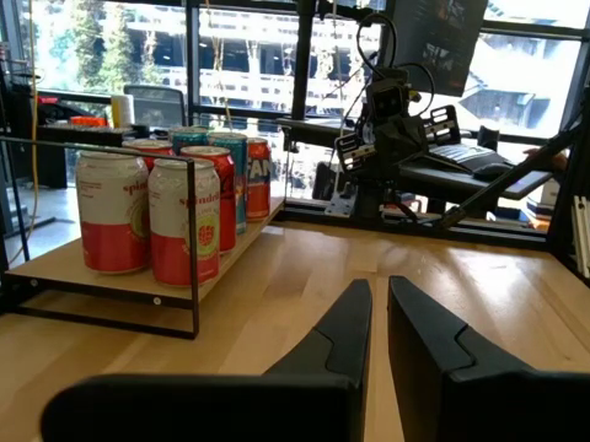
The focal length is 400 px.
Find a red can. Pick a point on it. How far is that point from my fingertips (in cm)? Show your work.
Where the fingertips would meet: pixel (369, 294), depth ≈ 11.0 cm
Red can: pixel (259, 154), depth ≈ 57.6 cm
Ahead = object depth - fingertip depth = 57.6 - 11.0 = 46.6 cm
Right of the fingertips ≈ -11.6 cm
Down from the fingertips ≈ -12.2 cm
Straight-line distance = √(ahead² + right² + down²) = √(46.6² + (-11.6)² + (-12.2)²) = 49.5 cm
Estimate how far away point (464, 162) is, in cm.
107.7
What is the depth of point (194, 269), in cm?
37.2
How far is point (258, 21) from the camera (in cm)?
313.7
